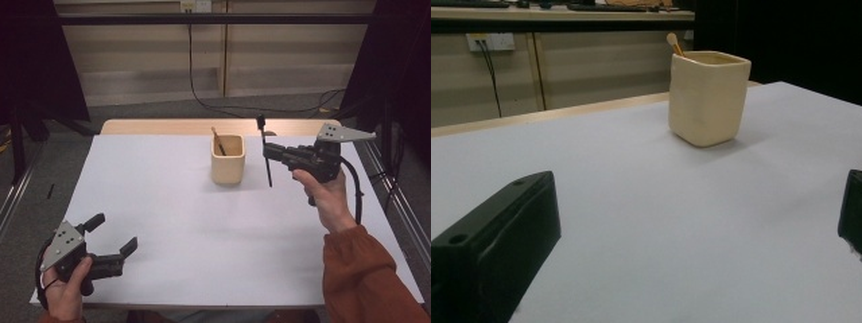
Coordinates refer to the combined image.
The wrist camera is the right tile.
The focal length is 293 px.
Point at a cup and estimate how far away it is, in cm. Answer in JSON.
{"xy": [709, 97], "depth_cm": 35.2}
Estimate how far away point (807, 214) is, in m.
0.285
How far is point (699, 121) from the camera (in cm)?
37.0
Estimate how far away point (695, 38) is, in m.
1.434
